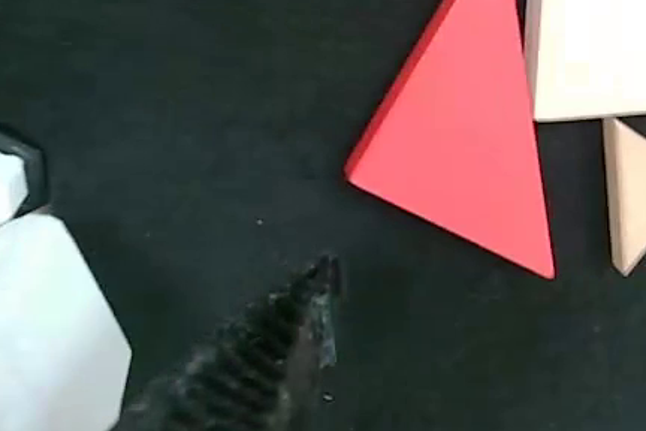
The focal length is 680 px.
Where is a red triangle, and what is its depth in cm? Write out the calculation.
Pixel: (467, 127)
Edges: (367, 122), (532, 99)
Size in pixels = √((532 − 367)² + (122 − 99)²) = 167 px
True size ≈ 4.2 cm
Depth = focal length × true size / size in pixels = 680 × 4.2 / 167 = 17.1 cm
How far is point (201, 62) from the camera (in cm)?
15.3
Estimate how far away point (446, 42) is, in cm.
15.8
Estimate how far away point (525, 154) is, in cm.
17.5
